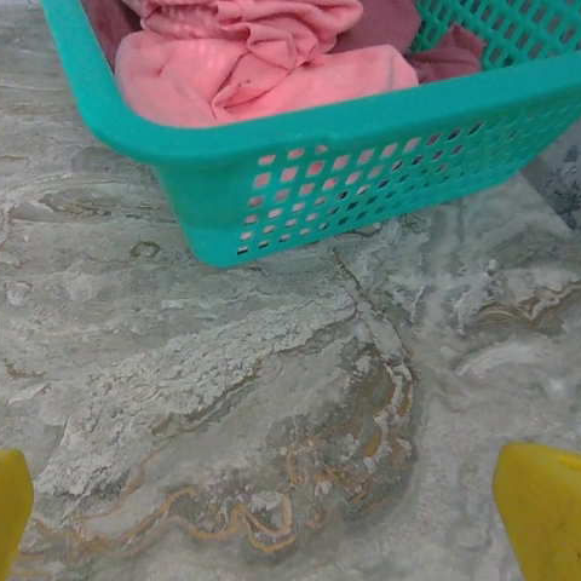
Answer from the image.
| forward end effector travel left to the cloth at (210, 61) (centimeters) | 21.1 |
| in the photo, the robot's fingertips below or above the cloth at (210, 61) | below |
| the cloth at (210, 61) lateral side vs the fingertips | left |
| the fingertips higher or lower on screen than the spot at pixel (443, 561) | higher |
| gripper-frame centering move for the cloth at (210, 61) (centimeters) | left: 2.6, up: 7.6 |
